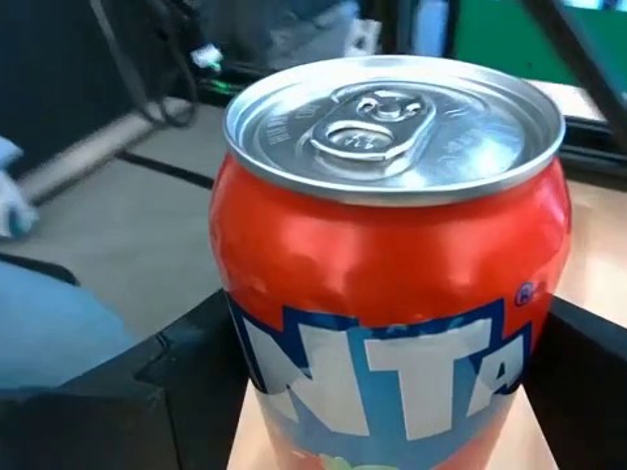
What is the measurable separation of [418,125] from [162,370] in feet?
0.180

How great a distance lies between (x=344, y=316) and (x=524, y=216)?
0.030 m

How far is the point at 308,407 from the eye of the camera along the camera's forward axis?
0.075 meters

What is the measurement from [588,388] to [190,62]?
49.8 cm

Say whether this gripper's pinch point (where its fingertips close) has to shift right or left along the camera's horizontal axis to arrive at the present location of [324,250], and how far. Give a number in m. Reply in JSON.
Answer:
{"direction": "left", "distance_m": 0.019}

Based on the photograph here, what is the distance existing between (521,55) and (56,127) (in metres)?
1.976

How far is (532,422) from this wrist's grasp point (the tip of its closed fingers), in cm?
14.4

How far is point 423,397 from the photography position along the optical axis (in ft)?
0.222

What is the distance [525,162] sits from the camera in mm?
59

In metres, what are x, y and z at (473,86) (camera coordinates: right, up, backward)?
(0.031, 0.028, -0.078)

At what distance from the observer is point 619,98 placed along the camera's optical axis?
0.275 metres

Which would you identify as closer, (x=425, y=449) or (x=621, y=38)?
(x=425, y=449)

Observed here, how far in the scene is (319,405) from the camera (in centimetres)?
7.3

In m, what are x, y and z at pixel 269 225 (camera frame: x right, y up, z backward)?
(-0.006, 0.001, -0.062)

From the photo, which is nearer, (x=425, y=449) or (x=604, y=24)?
(x=425, y=449)

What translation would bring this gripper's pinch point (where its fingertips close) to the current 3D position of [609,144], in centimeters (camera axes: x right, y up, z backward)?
(22.5, 9.2, -22.0)

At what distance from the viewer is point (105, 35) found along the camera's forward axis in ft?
7.201

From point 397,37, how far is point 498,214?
1.032 ft

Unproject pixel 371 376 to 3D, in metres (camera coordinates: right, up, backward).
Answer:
(0.009, -0.022, -0.066)

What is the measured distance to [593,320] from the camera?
0.077 m

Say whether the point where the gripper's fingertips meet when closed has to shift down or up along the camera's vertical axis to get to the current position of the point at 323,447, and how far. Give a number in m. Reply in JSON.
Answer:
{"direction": "down", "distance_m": 0.023}

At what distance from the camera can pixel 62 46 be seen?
200.4 cm

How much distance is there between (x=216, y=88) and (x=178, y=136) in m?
1.824

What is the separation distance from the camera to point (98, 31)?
2.164m

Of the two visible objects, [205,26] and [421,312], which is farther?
[205,26]

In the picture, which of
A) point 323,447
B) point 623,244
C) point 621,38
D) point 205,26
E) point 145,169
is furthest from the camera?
point 145,169

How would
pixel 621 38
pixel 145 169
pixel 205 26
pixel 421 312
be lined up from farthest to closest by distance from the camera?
pixel 145 169 > pixel 621 38 > pixel 205 26 > pixel 421 312
